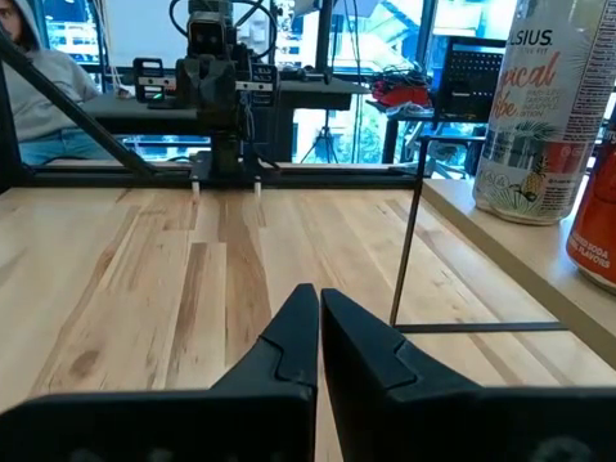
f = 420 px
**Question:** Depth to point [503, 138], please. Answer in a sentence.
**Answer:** The depth of point [503, 138] is 24.6 cm.

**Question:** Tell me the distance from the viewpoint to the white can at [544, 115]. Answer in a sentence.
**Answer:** In camera coordinates, the white can at [544, 115] has a depth of 22.5 cm.

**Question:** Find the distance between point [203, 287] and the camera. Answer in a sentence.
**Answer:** By my estimate, point [203, 287] is 43.6 cm from the camera.

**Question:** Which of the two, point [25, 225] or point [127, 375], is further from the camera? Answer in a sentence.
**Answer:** When point [25, 225] and point [127, 375] are compared by camera distance, the farther is point [25, 225].

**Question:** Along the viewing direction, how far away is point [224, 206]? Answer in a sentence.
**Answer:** The camera sees point [224, 206] at a depth of 65.7 cm.

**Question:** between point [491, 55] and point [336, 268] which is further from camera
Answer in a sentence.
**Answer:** Depth comparison of point [491, 55] and point [336, 268]: the farther is point [491, 55].

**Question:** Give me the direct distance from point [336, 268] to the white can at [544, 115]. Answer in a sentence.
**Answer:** In the real scene, point [336, 268] and the white can at [544, 115] are separated by 30.8 cm, point to point.

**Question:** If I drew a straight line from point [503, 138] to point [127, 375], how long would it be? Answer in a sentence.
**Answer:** The vector from point [503, 138] to point [127, 375] has a length of 31.0 cm.

